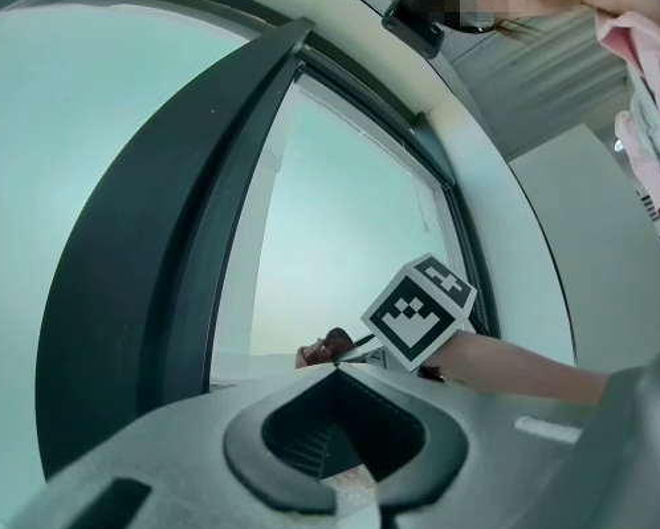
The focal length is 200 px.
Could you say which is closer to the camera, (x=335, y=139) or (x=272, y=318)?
(x=272, y=318)

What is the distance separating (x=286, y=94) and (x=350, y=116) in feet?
0.725

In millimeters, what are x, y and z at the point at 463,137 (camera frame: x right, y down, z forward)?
(723, -697, 870)

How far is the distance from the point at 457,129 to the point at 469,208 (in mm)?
531

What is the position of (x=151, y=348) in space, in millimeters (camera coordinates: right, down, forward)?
(-121, 56, 104)

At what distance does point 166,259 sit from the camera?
0.394ft

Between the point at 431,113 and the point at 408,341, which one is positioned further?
the point at 431,113

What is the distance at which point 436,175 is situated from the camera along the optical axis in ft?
2.525

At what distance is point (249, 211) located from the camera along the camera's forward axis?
29.3 centimetres

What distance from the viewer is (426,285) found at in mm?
145

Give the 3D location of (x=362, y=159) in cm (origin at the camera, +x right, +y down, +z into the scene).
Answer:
(9.6, -31.2, 55.5)

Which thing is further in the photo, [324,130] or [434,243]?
[434,243]

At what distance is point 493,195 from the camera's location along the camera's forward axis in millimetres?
714

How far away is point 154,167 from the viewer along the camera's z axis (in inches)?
4.91

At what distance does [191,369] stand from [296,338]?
0.532 ft

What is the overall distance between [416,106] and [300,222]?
138.2 centimetres

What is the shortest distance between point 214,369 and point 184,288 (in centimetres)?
11.9

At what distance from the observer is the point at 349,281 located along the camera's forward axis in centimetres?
36.9

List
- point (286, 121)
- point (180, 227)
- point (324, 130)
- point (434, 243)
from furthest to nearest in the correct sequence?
point (434, 243), point (324, 130), point (286, 121), point (180, 227)

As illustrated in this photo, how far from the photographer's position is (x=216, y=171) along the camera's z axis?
0.187 meters

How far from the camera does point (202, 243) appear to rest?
0.161 meters

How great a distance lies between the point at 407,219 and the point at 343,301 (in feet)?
1.295

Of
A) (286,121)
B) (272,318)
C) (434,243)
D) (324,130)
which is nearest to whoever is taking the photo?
(272,318)
